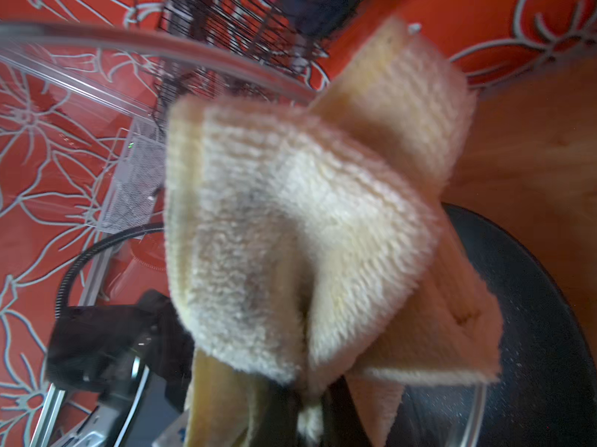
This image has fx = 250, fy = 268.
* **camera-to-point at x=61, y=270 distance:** 25 in
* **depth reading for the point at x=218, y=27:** 15 in
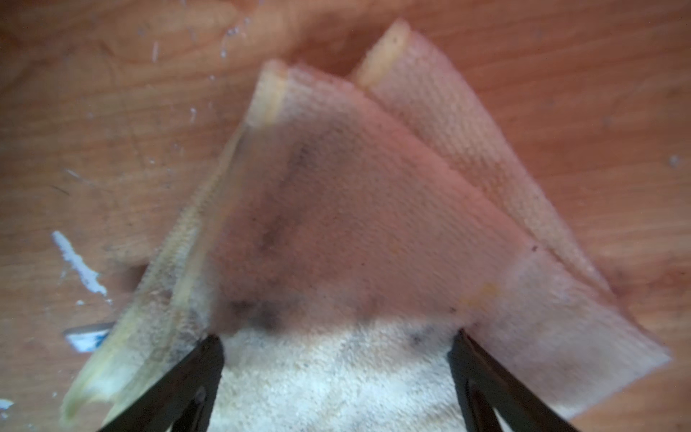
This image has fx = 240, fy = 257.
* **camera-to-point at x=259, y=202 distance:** 3 in
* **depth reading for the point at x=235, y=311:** 4 in
